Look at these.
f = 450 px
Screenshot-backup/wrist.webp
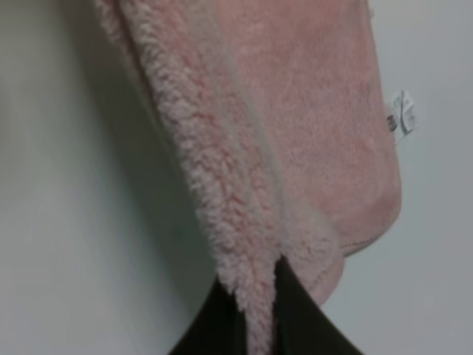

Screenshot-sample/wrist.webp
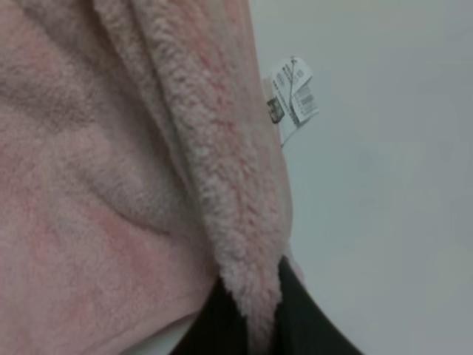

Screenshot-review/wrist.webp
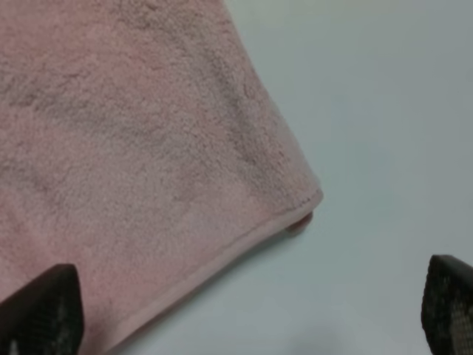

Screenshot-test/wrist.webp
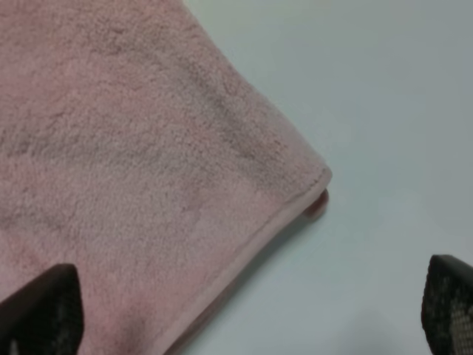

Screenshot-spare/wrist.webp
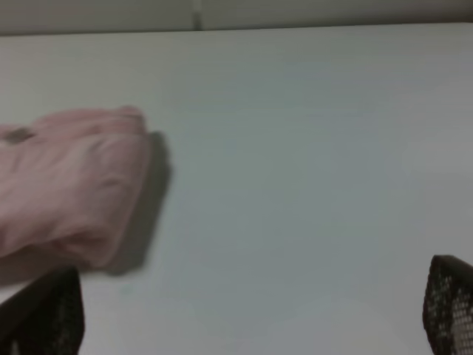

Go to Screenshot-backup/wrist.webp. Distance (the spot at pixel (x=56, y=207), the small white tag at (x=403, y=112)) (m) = 0.24
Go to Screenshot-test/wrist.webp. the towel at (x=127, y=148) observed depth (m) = 0.19
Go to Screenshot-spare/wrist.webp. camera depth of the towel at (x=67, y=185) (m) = 0.40
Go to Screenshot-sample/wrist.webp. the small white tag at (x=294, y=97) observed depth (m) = 0.20
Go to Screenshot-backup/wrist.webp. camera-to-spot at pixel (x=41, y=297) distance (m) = 0.27
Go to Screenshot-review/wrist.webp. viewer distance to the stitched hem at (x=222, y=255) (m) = 0.19
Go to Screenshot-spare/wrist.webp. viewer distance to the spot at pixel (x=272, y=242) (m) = 0.43
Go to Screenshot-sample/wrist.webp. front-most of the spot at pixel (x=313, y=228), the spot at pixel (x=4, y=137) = spot at pixel (x=4, y=137)
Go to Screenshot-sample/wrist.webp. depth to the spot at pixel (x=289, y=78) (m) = 0.19
